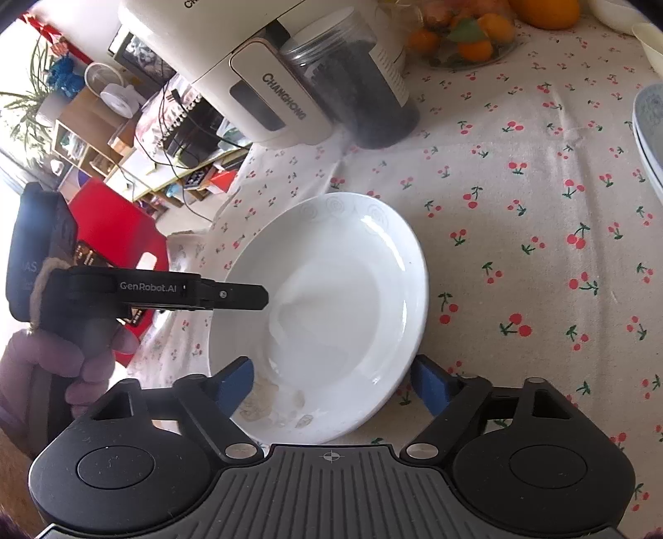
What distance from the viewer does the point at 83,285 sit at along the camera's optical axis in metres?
0.123

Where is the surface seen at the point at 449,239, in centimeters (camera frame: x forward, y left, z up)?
(17.9, -7.2, 2.9)

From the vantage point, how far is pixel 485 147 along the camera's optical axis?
0.189 meters

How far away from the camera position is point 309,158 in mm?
301

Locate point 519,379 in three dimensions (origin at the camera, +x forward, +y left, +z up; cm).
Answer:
(12.6, -9.1, -4.5)

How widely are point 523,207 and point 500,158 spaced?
46 millimetres

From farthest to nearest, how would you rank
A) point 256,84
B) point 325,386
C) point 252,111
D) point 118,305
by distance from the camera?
1. point 252,111
2. point 256,84
3. point 325,386
4. point 118,305

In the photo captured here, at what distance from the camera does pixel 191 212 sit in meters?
1.206

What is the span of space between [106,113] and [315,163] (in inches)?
46.60

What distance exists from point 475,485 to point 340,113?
0.843 ft

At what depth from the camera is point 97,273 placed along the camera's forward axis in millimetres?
127

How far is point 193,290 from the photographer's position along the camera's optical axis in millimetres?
164

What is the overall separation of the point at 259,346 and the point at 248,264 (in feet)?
0.218

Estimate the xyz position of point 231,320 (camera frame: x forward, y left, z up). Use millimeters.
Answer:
(232, 79, -27)

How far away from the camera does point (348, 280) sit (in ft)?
0.675

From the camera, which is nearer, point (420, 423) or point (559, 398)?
point (559, 398)

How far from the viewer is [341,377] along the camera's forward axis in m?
0.179

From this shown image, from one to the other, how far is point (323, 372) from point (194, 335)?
0.539 ft

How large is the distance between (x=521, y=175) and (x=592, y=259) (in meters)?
0.074

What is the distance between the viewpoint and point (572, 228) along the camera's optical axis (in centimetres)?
13.5

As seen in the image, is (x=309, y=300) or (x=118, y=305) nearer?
(x=118, y=305)

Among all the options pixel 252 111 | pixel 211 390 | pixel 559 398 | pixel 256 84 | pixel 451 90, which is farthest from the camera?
pixel 252 111

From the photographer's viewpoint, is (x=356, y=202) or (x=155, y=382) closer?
(x=356, y=202)
